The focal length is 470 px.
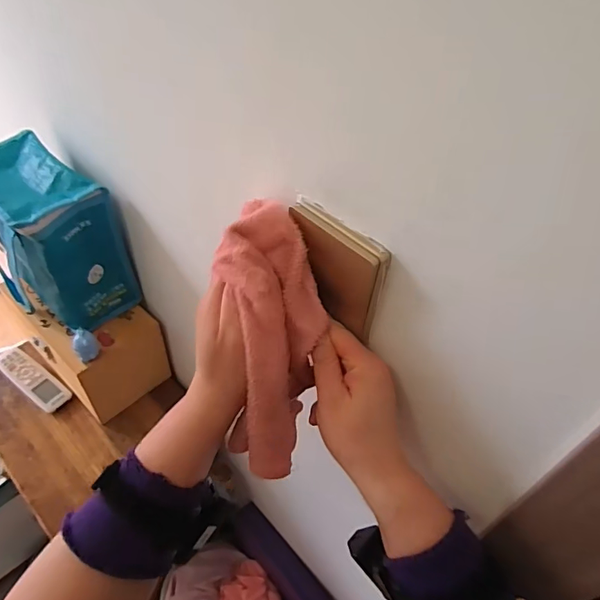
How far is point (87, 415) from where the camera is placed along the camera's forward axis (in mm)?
770

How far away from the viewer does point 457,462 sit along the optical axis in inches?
14.73

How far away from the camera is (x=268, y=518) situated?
0.86 meters

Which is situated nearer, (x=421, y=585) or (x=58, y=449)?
(x=421, y=585)

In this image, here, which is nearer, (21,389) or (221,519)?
(221,519)

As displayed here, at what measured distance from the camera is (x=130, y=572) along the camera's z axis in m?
0.31

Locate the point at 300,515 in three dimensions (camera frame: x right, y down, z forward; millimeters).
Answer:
(1, 406, 849)

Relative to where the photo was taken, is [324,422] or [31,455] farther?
[31,455]

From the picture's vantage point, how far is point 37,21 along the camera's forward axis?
4.514ft

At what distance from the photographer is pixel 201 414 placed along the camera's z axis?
0.34 meters

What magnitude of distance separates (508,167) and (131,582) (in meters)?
0.42

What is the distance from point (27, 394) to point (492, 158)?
771 mm

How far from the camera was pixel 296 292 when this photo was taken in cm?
34.3

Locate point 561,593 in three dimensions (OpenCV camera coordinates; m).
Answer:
(0.179, 0.202, 0.317)

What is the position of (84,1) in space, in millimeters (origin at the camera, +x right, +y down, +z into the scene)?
(-638, -875, 1419)

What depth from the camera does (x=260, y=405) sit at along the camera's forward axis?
33.6 cm

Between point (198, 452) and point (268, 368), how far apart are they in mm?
84

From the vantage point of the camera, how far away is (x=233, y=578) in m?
0.85

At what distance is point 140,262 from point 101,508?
0.47 m

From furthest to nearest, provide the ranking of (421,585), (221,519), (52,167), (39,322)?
(39,322) → (52,167) → (221,519) → (421,585)

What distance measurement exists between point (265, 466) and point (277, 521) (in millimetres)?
573

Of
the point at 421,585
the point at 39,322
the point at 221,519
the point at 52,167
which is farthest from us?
the point at 39,322
